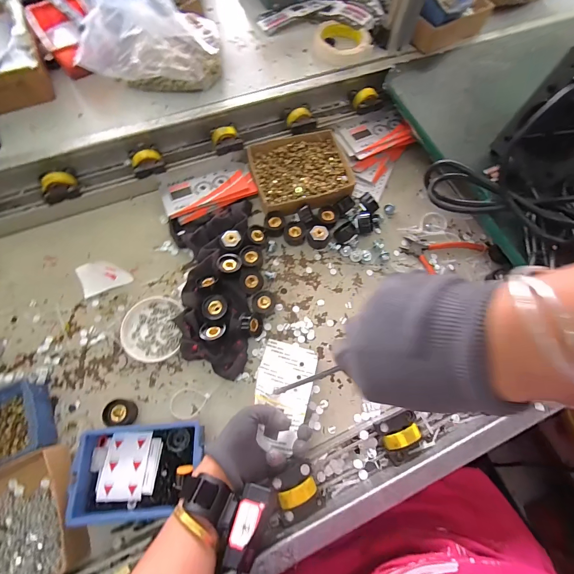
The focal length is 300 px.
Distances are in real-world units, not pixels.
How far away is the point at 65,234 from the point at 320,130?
1.616 feet

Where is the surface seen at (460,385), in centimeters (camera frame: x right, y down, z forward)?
(8.5, 4.8, 14.9)

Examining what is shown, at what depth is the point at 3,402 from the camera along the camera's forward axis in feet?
1.352

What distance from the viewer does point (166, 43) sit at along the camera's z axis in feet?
1.641

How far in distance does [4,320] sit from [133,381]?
230 millimetres

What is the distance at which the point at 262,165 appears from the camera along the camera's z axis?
0.556 metres

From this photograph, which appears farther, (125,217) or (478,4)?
(478,4)

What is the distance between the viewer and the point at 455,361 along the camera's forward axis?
5.88 inches

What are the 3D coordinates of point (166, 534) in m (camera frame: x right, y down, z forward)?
(-0.118, 0.242, 0.297)

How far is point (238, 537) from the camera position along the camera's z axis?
0.295 meters

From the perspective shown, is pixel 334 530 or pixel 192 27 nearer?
pixel 334 530

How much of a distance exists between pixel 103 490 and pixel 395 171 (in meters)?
0.679

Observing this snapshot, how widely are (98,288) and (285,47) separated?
1.890 feet

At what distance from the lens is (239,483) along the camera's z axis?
33.5cm

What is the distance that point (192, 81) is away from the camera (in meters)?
0.530

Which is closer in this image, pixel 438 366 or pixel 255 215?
pixel 438 366

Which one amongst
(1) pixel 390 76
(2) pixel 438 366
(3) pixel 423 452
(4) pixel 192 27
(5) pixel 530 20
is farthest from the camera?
(5) pixel 530 20

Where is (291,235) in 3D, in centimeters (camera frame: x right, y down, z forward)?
(0.7, -8.8, 51.9)

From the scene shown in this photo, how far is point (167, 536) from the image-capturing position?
0.966 feet

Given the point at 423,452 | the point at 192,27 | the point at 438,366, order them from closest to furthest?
1. the point at 438,366
2. the point at 423,452
3. the point at 192,27

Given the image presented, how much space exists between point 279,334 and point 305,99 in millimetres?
449

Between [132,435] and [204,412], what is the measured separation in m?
0.093

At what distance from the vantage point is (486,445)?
1.156 ft
